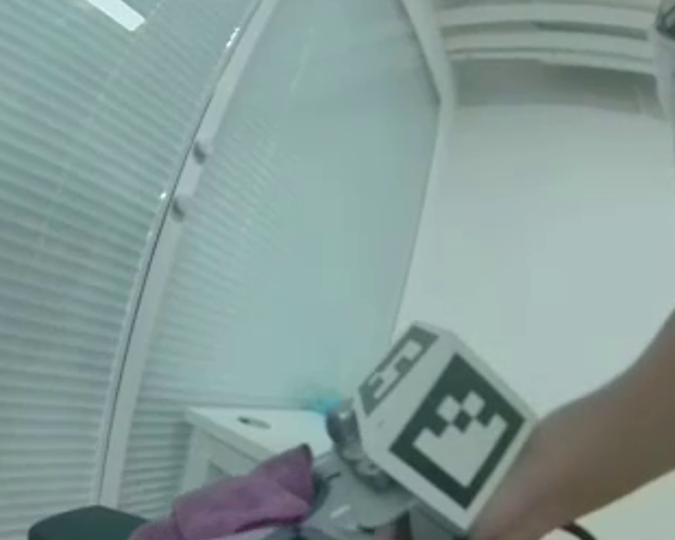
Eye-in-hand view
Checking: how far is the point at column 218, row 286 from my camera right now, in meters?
Around 0.610 meters.
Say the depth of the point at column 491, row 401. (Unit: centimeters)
The point at column 491, row 401 sits about 13.3 centimeters away.
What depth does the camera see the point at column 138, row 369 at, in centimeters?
It's roughly 43.1 centimeters from the lens.
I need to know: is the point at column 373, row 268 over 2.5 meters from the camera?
No.
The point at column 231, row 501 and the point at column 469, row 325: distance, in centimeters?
Somewhere around 138.1 centimeters.
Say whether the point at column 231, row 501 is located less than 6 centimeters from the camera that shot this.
No.
